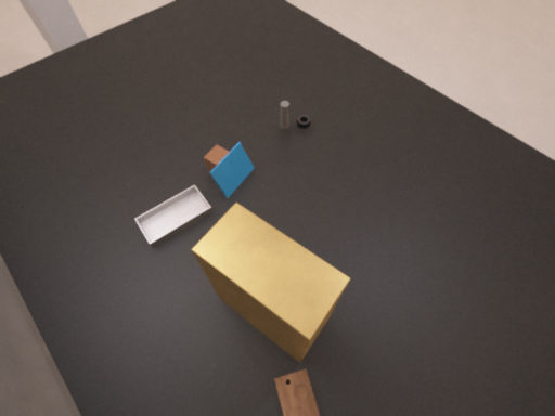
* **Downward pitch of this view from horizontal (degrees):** 60
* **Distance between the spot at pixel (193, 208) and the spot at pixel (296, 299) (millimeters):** 422
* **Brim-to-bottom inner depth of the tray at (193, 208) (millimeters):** 19
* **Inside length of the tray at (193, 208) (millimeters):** 142
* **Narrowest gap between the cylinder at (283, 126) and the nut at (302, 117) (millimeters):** 23
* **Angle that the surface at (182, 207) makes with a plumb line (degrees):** 89
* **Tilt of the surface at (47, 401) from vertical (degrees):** 0
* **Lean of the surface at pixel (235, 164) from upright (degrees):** 27
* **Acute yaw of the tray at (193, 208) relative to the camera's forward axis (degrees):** 54
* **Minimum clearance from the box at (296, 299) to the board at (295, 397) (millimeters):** 13
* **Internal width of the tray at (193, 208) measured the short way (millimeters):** 68
